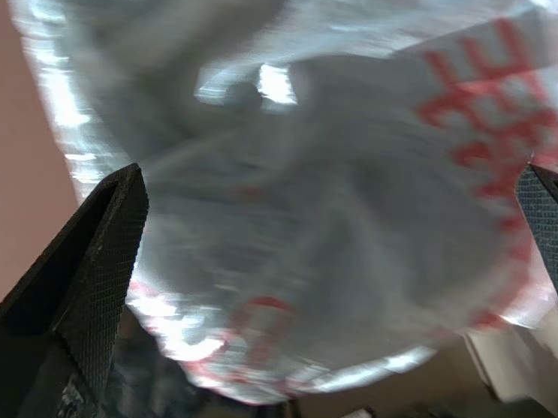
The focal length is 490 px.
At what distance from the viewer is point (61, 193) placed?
0.799 meters

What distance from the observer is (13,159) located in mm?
780

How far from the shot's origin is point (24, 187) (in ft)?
2.608

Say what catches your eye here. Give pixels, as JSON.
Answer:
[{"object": "full trash bag", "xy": [327, 217]}]

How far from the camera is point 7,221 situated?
79.7 cm
